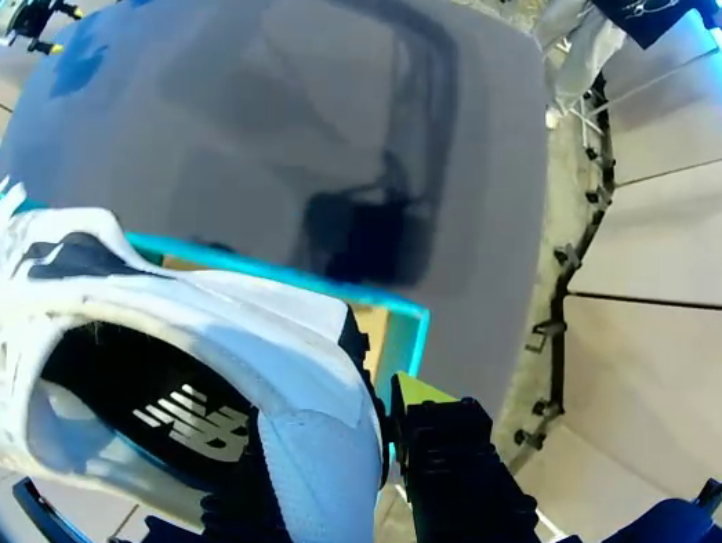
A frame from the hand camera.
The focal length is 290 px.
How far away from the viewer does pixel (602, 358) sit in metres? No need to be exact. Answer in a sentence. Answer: The distance between the camera and pixel (602, 358) comes out to 0.87 meters.
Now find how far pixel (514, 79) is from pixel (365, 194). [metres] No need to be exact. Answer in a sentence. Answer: The estimated distance from pixel (514, 79) to pixel (365, 194) is 0.40 meters.
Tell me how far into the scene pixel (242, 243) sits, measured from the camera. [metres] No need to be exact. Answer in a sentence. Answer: The distance between the camera and pixel (242, 243) comes out to 0.39 meters.
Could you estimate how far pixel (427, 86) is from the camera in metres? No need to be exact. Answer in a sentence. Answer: Along the camera's viewing axis, pixel (427, 86) is 0.41 meters out.
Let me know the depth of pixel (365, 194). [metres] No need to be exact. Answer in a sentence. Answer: The distance between the camera and pixel (365, 194) comes out to 0.41 meters.
